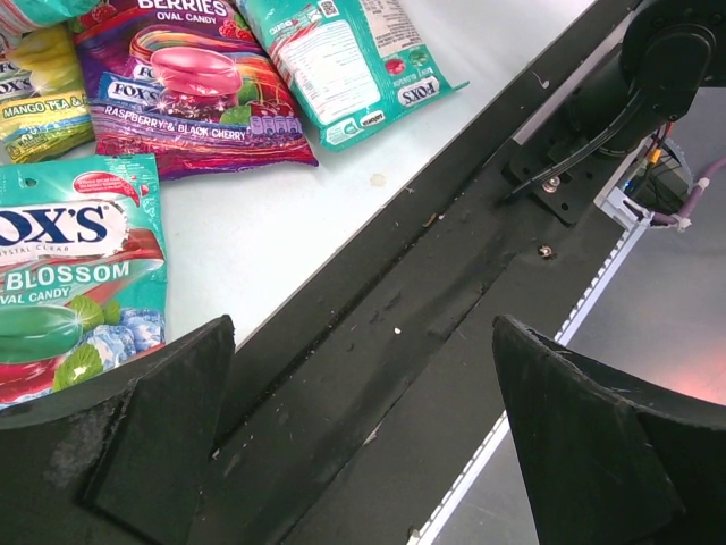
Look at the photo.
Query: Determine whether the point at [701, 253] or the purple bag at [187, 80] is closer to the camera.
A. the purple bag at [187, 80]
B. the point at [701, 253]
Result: A
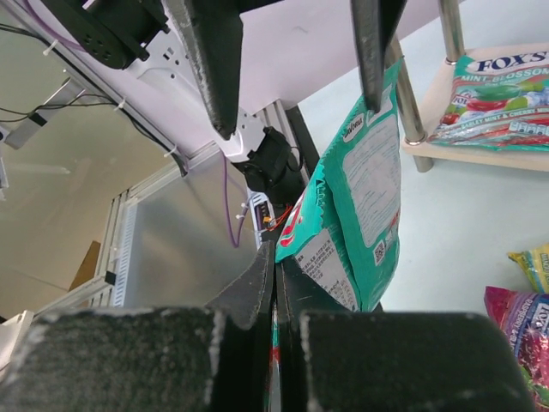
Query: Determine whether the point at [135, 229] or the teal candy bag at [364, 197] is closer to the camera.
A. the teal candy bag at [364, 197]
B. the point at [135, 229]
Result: A
